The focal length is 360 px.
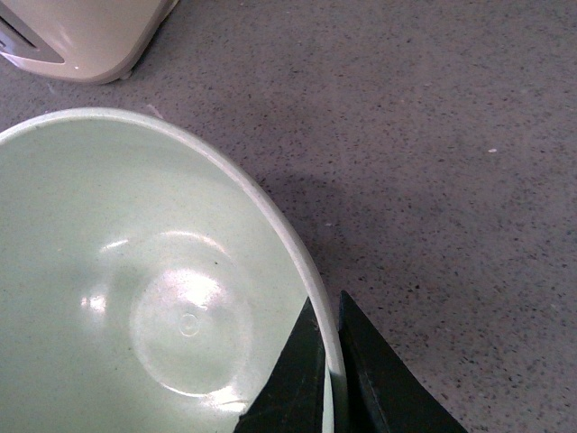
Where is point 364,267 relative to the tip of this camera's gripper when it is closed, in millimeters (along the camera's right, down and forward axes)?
(44, 9, 143)

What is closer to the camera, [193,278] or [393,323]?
[193,278]

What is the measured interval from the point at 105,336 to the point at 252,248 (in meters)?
0.07

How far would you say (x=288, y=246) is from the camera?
78 mm

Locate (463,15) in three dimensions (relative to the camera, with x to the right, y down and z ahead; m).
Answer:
(0.142, -0.167, 0.289)

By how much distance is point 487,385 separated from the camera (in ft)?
0.69

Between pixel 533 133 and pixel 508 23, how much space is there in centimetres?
9.9

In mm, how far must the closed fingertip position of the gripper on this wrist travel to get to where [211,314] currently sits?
55

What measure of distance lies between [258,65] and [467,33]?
17.2 cm

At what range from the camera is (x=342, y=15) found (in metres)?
0.31

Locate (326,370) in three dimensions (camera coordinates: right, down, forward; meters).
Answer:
(0.008, 0.032, 0.077)

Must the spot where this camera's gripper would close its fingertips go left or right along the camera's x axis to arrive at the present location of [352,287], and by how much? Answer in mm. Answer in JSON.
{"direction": "right", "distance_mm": 35}

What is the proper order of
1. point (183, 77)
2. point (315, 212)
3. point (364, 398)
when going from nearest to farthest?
point (364, 398)
point (315, 212)
point (183, 77)

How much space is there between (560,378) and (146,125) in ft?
0.82

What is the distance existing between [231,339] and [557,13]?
33.5 centimetres

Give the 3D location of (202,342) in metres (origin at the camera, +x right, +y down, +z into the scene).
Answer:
(-0.034, 0.047, 0.139)

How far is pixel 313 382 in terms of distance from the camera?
0.217 ft

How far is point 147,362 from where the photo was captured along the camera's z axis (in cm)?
14.4

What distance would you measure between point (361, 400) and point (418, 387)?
0.01 metres

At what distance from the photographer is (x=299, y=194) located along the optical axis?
0.27 meters

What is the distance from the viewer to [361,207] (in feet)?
0.84

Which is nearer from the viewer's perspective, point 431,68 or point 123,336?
point 123,336

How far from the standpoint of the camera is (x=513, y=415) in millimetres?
203

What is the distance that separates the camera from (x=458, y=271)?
23.1 cm

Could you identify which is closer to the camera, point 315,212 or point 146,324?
point 146,324

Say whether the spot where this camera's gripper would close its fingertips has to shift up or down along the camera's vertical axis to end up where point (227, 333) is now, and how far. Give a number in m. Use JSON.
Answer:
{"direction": "down", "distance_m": 0.020}

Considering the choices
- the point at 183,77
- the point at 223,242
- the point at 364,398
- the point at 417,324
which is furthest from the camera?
the point at 183,77
